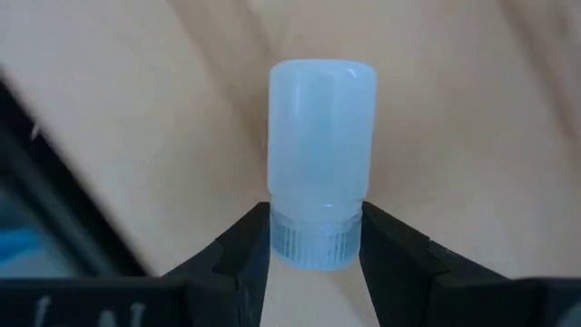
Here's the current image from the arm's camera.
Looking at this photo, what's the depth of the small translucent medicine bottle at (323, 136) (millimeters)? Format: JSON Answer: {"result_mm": 89}
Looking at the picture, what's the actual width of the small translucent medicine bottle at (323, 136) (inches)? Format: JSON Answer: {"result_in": 1.3}
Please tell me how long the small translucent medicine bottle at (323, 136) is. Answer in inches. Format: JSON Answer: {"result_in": 2.6}
